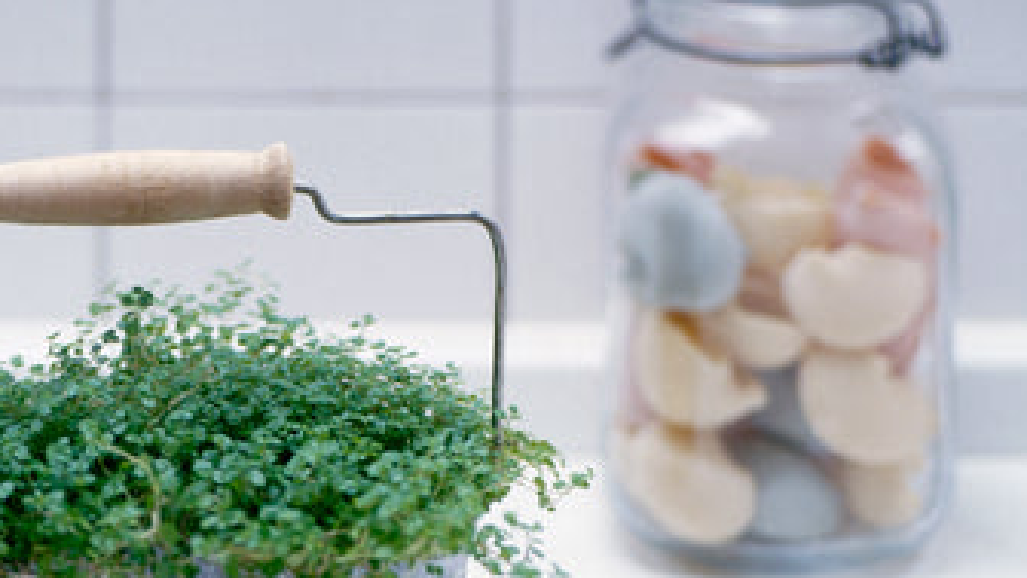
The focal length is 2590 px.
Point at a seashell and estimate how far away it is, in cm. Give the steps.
Pixel: (854, 295)
Edge pixels: (780, 292), (927, 295)
Size in pixels = √((927 − 780)² + (295 − 292)²) = 147 px
True size ≈ 5.0 cm
Distance from the camera = focal length × true size ÷ size in pixels = 2590 × 5.0 ÷ 147 = 88.1 cm
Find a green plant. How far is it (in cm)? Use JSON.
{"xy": [96, 472], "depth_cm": 67.1}
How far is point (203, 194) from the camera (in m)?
0.69
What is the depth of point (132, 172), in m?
0.68
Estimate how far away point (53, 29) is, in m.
1.13
